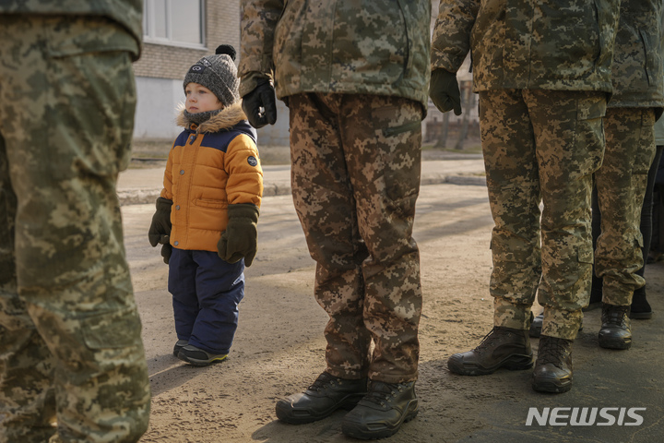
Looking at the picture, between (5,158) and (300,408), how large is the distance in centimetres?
131

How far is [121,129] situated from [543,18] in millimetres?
1867

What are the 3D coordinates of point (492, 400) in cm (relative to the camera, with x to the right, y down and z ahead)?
(62, 69, 255)

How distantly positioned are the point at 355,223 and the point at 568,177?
0.96 m

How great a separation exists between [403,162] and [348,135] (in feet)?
0.69

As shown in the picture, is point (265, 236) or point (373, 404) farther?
point (265, 236)

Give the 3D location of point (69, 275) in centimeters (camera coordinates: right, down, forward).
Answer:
(-56, 12, 142)

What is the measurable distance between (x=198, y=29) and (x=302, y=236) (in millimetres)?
14554

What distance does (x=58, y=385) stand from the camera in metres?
1.49

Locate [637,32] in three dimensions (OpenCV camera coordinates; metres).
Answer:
(1.49, -0.92, 3.24)

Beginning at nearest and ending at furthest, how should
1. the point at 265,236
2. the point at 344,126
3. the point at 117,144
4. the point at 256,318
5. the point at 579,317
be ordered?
1. the point at 117,144
2. the point at 344,126
3. the point at 579,317
4. the point at 256,318
5. the point at 265,236

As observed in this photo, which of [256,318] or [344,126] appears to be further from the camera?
[256,318]

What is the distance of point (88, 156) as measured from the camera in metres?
1.42

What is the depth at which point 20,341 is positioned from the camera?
1.58 meters

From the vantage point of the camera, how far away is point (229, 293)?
9.71 ft

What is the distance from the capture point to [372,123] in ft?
7.20

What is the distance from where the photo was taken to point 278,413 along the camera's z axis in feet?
7.64

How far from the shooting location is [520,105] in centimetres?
280

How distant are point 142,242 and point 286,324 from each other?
276cm

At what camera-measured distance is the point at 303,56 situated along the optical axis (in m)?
2.20

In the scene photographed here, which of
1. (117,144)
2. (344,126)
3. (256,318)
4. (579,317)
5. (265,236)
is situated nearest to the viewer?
(117,144)

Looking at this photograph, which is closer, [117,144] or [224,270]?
[117,144]

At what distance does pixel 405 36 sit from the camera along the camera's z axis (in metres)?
2.17
